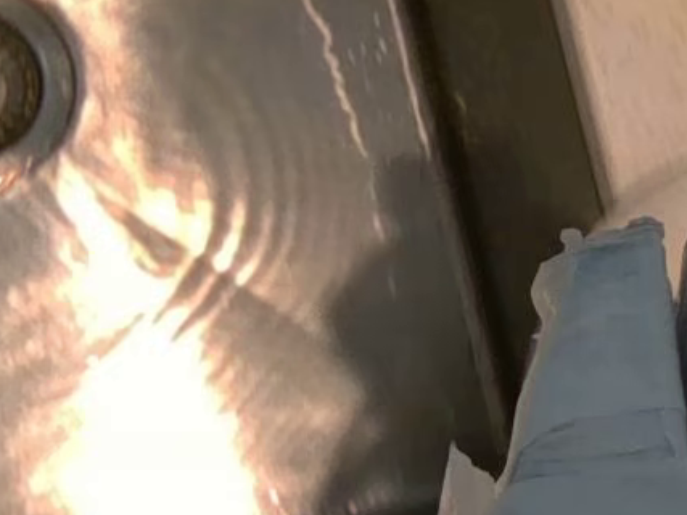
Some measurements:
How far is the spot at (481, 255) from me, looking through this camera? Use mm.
559 millimeters
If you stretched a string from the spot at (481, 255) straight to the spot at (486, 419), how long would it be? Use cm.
9.0 centimeters
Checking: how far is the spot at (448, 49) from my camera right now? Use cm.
55.0 centimeters
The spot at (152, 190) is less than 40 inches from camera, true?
yes
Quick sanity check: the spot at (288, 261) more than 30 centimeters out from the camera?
yes
